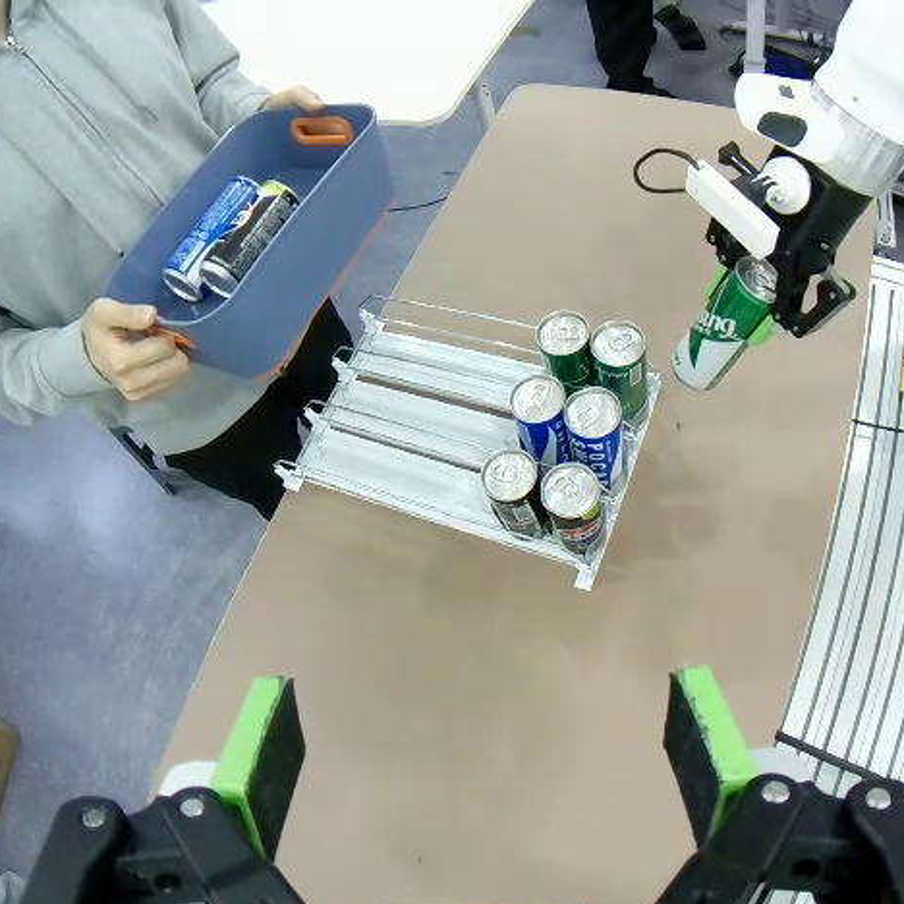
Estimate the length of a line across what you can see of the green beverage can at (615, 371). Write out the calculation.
Real size: about 4.8 cm
Opposite edges: (595, 371), (646, 371)
Size in the image = 646 - 595 = 51 px
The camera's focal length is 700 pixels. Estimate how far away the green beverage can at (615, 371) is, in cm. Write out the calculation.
Depth = focal length * real size / size in the image = 700 * 4.8 / 51 = 65.9 cm
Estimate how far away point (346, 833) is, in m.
0.625
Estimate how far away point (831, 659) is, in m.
0.713
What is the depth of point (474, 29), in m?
1.168
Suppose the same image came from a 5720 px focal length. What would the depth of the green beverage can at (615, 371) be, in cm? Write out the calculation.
Depth = focal length * real size / size in the image = 5720 * 4.8 / 51 = 538.4 cm
